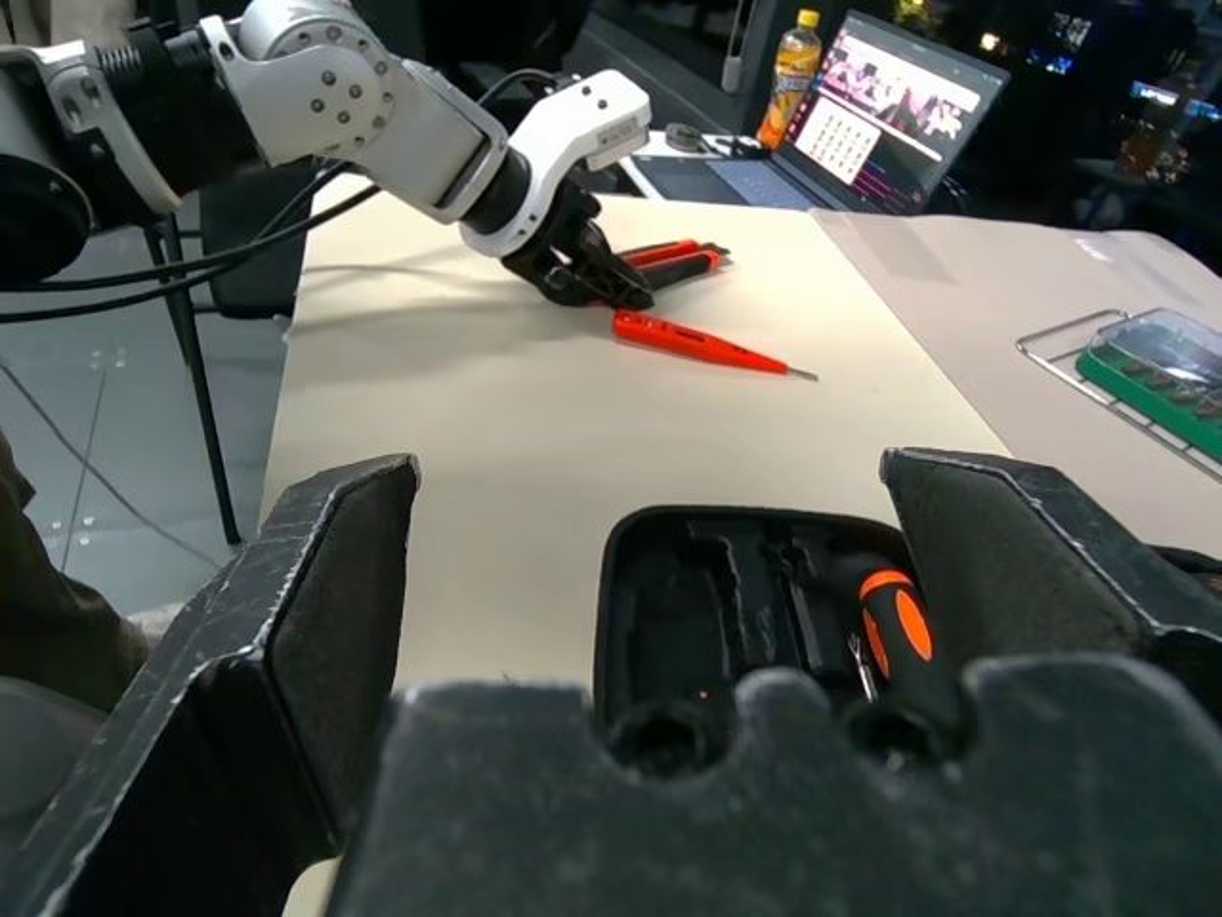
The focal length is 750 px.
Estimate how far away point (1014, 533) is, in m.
0.07
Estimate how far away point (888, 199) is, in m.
0.86
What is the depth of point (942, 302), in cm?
55.5
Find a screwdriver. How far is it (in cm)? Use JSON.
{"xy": [652, 333], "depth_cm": 43.1}
